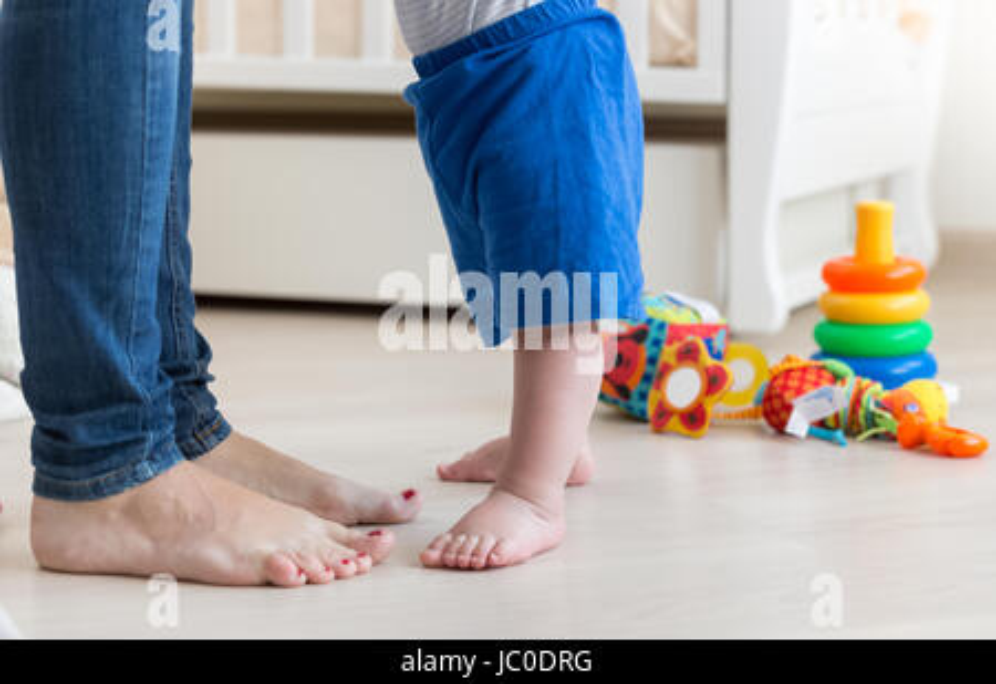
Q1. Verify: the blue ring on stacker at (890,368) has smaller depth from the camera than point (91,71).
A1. nope

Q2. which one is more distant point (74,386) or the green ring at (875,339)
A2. green ring at (875,339)

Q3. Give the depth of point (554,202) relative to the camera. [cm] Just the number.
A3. 163.8

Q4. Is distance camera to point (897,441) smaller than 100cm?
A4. nope

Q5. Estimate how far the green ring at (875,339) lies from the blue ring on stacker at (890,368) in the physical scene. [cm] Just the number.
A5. 3.1

